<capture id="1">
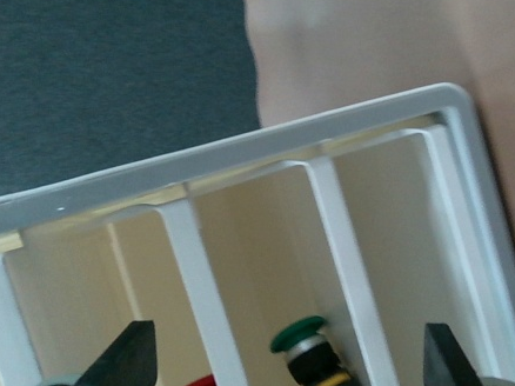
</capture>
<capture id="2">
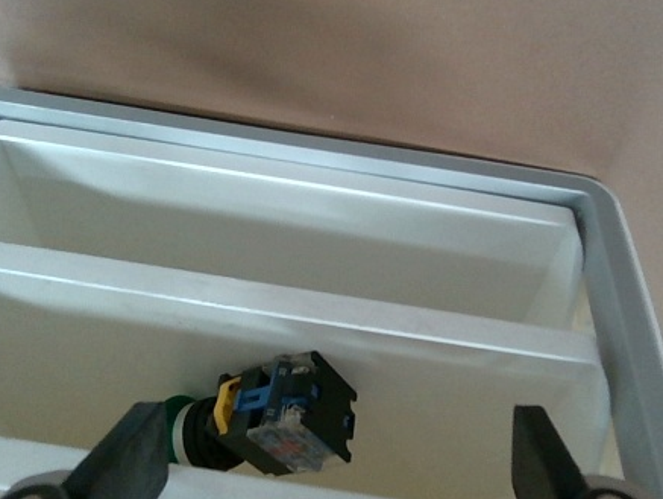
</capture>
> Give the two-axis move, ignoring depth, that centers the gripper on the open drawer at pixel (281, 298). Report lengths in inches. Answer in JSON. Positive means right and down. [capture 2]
{"right_in": -0.9, "down_in": -1.2}
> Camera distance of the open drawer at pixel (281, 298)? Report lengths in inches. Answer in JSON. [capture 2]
{"result_in": 7.8}
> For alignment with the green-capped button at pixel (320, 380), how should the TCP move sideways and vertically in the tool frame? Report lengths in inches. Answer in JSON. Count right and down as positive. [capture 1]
{"right_in": 0.4, "down_in": 2.4}
